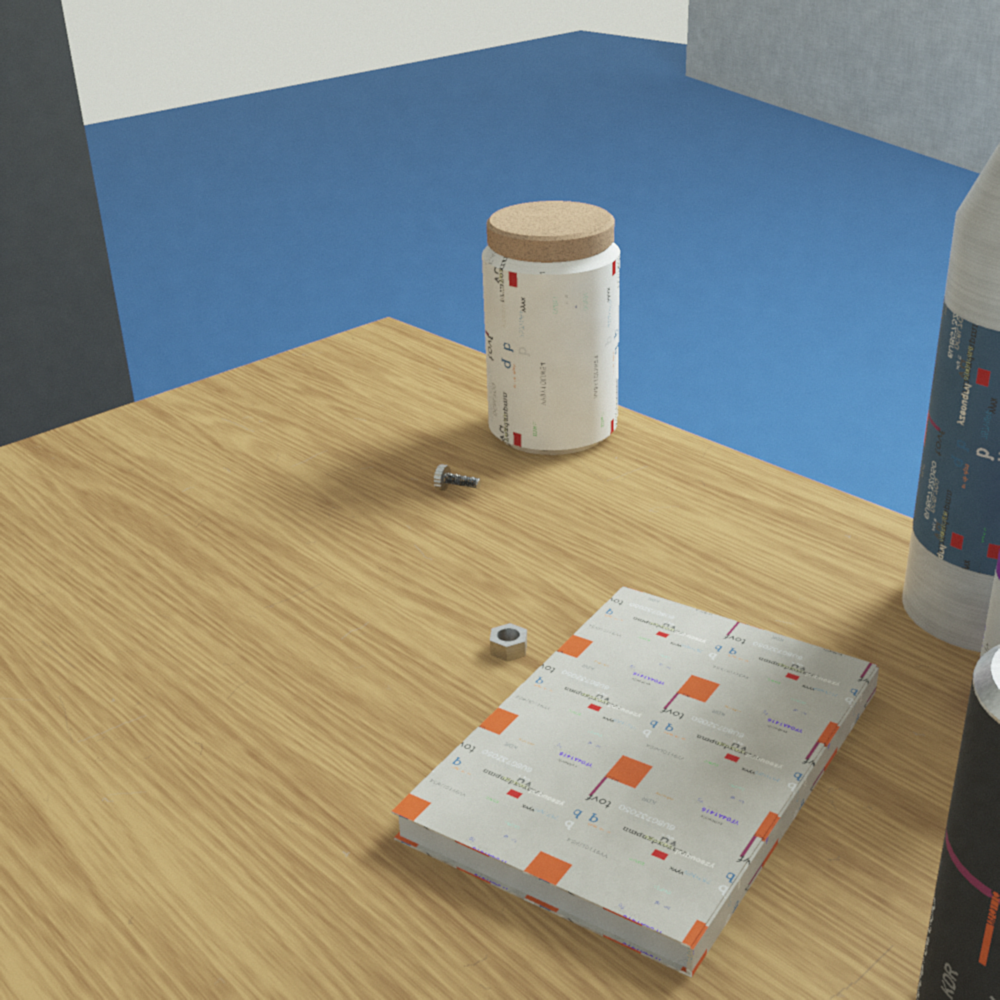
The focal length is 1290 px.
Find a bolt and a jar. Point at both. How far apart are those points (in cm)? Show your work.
Bolt: pixel (449, 478), depth ≈ 72.2 cm
Jar: pixel (551, 326), depth ≈ 71.8 cm
Gap across the image ≈ 10.2 cm
Depth gap = 72.2 - 71.8 = 0.4 cm
Straight-line distance = sqrt(gap across the image^2 + depth gap^2) = sqrt(10.2^2 + 0.4^2) = 10.2 cm
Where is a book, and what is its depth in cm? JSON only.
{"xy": [643, 772], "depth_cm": 49.3}
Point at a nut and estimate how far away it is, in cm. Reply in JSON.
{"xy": [508, 642], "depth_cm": 58.1}
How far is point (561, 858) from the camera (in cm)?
45.5
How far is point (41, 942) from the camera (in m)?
0.45
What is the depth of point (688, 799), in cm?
47.9
